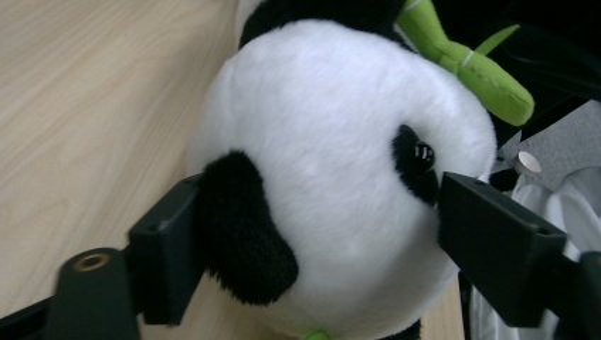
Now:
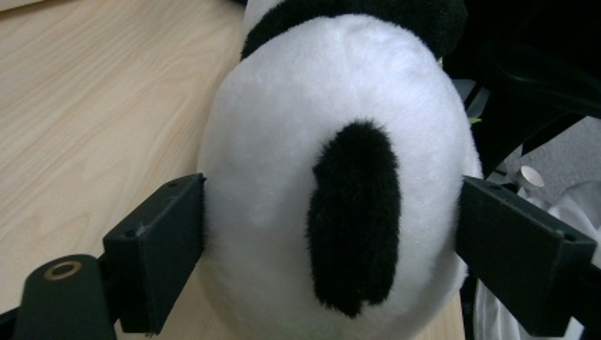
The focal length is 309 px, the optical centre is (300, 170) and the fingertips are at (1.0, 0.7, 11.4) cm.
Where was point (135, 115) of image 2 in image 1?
[117, 95]
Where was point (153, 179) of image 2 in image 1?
[137, 163]
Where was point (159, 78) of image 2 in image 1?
[144, 56]
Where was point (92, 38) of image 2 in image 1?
[71, 11]
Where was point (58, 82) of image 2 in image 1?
[33, 58]
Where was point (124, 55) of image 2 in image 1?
[105, 31]
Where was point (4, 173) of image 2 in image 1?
out of view
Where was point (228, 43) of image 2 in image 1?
[220, 17]
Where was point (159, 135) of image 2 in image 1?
[144, 116]
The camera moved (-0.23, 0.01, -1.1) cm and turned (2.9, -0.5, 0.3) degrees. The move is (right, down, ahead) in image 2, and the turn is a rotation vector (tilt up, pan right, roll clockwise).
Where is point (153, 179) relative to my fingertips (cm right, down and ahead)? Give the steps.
Same point in image 1: (137, 163)
Lens distortion: small
Corrected for the turn = (137, 163) rotated by (-2.9, 0.5, -0.3) degrees = (140, 179)
Disparity in x = 140 - 153 = -13 px
Pixels from centre = 140 - 300 = -160 px
Depth = (focal length × move right - pixels from centre × move ahead) / disparity = (309 × (-0.23) - (-160) × (-1.1)) / (-13) = (-71.07 - 176) / (-13) = -247.07 / (-13) = 19.0 cm
Right of the camera = (x - centre x) × depth / focal length = (153 - 300) × 19.0 / 309 = -9.0 cm
Down from the camera = (y - centre y) × depth / focal length = (179 - 170) × 19.0 / 309 = 0.6 cm
Offset = (right, down, depth) - fingertips = (-9.0, 0.6, 19.0) - (1.0, 0.7, 11.4) = (-10.0, -0.1, 7.6) cm
Between the fingers? no
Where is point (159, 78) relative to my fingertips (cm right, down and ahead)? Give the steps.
Same point in image 1: (144, 56)
Lens distortion: small
Corrected for the turn = (144, 56) rotated by (-2.9, 0.5, -0.3) degrees = (149, 75)
Disparity in x = 149 - 159 = -10 px
Pixels from centre = 149 - 300 = -151 px
Depth = (focal length × move right - pixels from centre × move ahead) / disparity = (309 × (-0.23) - (-151) × (-1.1)) / (-10) = (-71.07 - 166.1) / (-10) = -237.17 / (-10) = 23.7 cm
Right of the camera = (x - centre x) × depth / focal length = (159 - 300) × 23.7 / 309 = -10.8 cm
Down from the camera = (y - centre y) × depth / focal length = (78 - 170) × 23.7 / 309 = -7.1 cm
Offset = (right, down, depth) - fingertips = (-10.8, -7.1, 23.7) - (1.0, 0.7, 11.4) = (-11.8, -7.8, 12.3) cm
Between the fingers? no
